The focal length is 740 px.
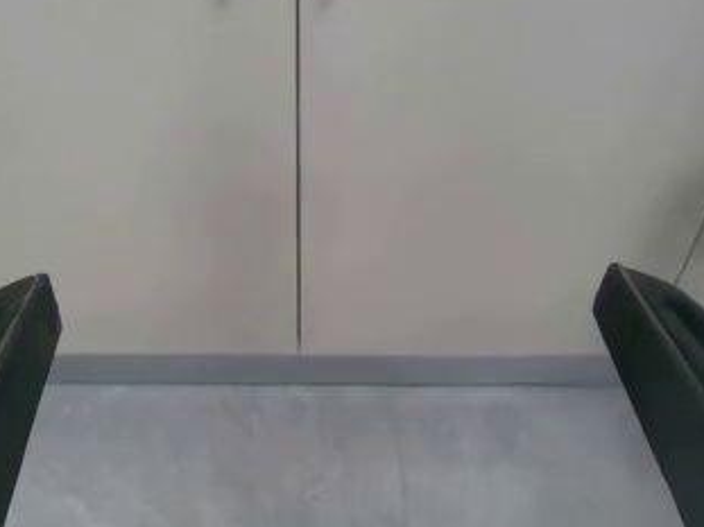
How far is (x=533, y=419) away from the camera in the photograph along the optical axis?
97.7 cm

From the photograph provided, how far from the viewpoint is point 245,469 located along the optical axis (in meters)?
0.90

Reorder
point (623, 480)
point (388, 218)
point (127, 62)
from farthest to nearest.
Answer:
point (623, 480), point (388, 218), point (127, 62)

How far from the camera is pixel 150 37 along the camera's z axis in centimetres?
62.8

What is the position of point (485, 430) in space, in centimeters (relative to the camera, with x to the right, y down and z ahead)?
(16.8, 21.6, 96.1)

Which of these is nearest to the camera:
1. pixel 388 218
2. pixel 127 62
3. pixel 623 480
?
pixel 127 62

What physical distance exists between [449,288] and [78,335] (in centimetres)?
43.2

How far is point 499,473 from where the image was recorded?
0.91 meters

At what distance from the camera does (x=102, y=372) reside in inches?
37.83

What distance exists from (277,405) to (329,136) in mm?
415

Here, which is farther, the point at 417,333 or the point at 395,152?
the point at 417,333

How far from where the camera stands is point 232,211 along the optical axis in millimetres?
746

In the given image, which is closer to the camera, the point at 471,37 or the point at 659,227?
the point at 471,37

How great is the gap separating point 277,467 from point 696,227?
0.54m

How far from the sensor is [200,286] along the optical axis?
0.81 metres

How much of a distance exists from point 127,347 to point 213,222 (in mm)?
216

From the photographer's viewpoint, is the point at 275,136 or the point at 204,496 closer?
the point at 275,136

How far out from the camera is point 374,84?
2.200 ft

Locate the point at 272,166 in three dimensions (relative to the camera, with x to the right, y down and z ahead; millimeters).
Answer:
(-79, -92, 716)

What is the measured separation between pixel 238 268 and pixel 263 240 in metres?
0.05

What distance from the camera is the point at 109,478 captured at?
2.862 feet

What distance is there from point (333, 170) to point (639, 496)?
1.771 feet

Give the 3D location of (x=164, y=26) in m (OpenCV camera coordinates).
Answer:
(-0.158, -0.197, 0.622)
